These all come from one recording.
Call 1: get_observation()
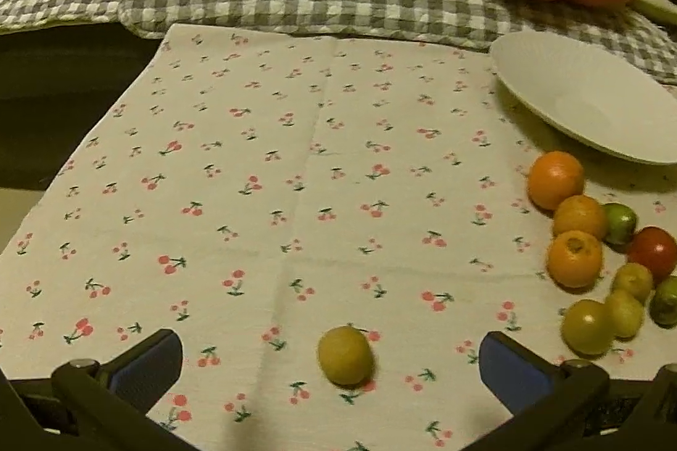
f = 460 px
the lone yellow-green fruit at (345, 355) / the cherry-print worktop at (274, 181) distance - 14.1 cm
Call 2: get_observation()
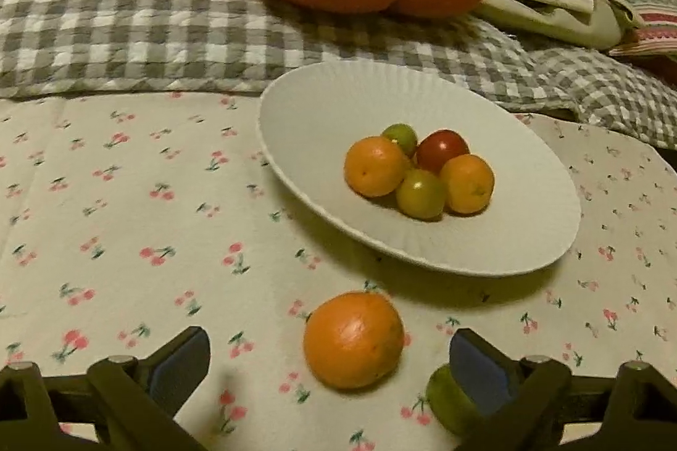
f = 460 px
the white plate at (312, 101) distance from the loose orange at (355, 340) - 17.9 cm
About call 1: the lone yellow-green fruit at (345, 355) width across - 2.5 cm
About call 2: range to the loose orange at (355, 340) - 16.9 cm
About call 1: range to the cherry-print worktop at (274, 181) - 30.1 cm
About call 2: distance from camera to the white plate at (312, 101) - 29.6 cm
